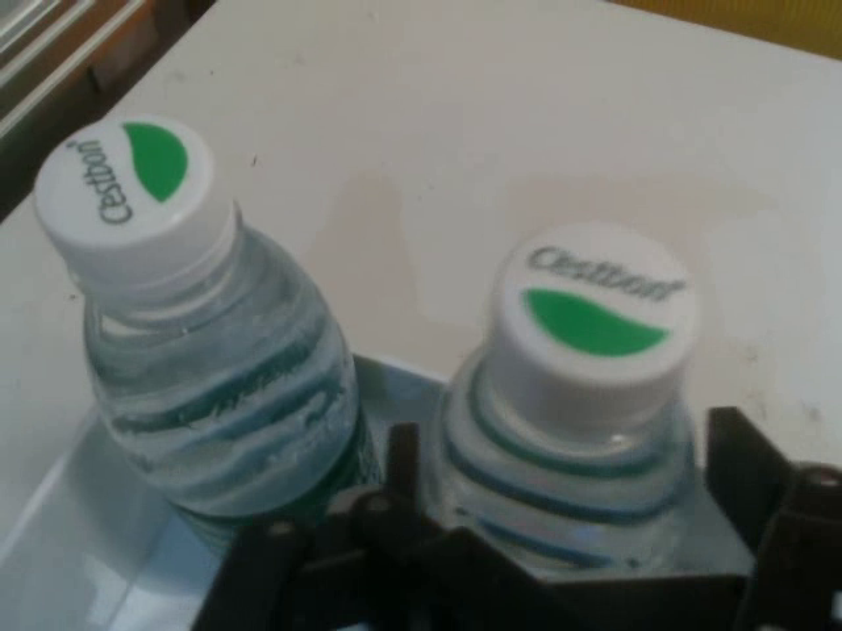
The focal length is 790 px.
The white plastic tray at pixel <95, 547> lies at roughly 26 cm from the camera.
